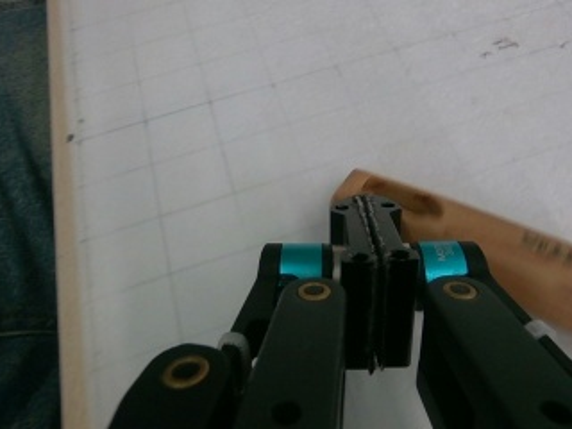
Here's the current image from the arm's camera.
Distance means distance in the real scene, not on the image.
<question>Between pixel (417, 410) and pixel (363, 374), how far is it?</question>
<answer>Just about 1.5 cm.</answer>
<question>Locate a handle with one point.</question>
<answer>(515, 260)</answer>
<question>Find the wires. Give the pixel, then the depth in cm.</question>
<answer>I can't tell, because I don't see any wires.</answer>
